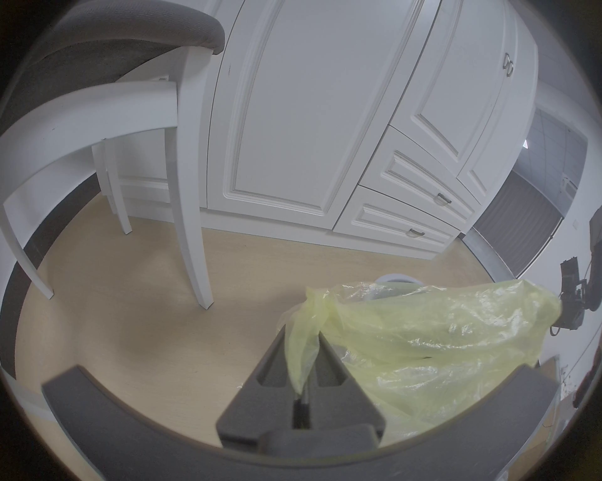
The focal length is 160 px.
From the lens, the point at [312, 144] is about 0.35 metres away.
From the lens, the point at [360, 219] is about 0.54 metres away.
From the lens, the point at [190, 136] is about 0.11 metres away.
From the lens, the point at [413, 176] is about 0.43 metres away.
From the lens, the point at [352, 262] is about 0.60 metres away.
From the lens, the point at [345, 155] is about 0.38 metres away.
